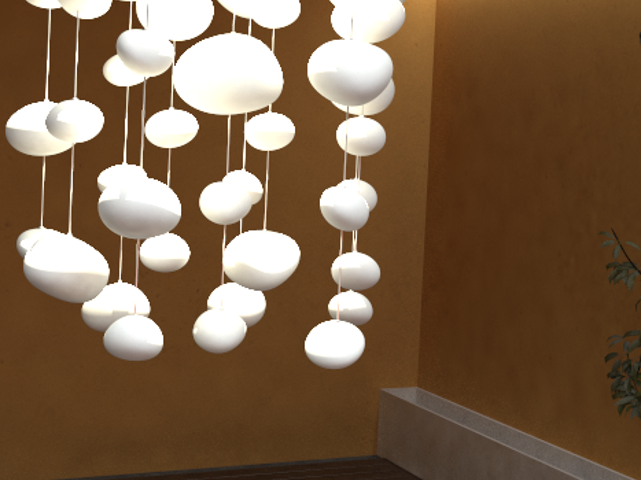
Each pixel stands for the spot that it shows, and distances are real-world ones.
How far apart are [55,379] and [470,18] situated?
9.86ft

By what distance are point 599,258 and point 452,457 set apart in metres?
1.47

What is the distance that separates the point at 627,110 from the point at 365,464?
2.74 metres

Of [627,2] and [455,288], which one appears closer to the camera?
[627,2]

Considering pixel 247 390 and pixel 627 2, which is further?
pixel 247 390

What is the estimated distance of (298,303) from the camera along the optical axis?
7.09 metres

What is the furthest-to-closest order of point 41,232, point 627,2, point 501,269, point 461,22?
1. point 461,22
2. point 501,269
3. point 627,2
4. point 41,232

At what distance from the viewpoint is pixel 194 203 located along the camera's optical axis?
682cm

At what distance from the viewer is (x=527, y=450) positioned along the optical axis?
20.3 ft

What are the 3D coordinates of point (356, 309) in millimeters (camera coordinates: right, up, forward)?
(62, -117, 2074)

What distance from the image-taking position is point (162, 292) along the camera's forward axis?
268 inches

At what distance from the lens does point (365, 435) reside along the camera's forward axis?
7.32m

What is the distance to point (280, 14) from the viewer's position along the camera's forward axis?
1.95 m

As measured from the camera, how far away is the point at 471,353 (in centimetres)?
680

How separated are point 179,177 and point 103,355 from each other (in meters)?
1.04

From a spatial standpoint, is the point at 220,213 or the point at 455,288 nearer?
the point at 220,213

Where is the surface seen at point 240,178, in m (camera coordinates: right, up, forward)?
(-0.14, 0.11, 2.17)

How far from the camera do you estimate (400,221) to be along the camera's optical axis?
7.30m

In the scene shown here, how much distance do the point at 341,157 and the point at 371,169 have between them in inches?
8.1

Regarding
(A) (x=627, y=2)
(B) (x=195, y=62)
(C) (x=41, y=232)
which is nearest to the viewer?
(B) (x=195, y=62)

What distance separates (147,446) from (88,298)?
205 inches

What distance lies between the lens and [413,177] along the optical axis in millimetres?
7305

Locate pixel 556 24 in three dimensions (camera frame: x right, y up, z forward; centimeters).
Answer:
(119, 109, 602)
